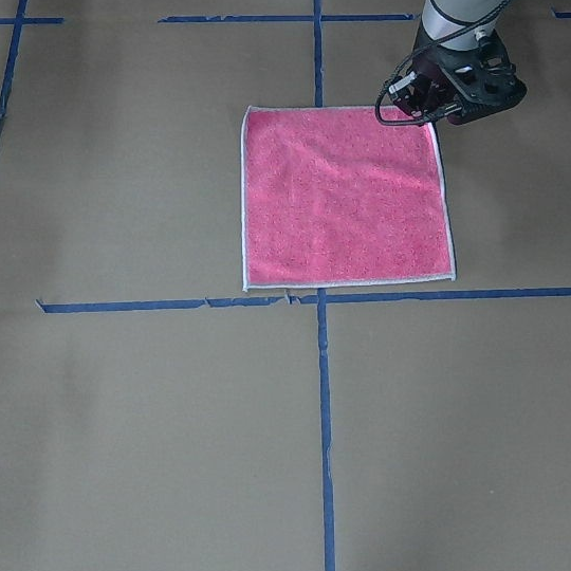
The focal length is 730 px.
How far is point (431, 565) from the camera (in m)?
0.727
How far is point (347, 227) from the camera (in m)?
0.870
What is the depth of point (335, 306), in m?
0.828
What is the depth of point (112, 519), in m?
0.732
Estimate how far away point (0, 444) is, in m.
0.756
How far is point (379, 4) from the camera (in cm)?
101.2
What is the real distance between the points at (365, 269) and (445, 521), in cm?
28.2
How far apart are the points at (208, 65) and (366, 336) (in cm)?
41.8
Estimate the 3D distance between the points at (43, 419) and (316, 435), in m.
0.289
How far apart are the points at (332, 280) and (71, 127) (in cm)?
38.5
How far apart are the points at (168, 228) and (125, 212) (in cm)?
5.7
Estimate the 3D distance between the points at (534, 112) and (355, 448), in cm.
48.1
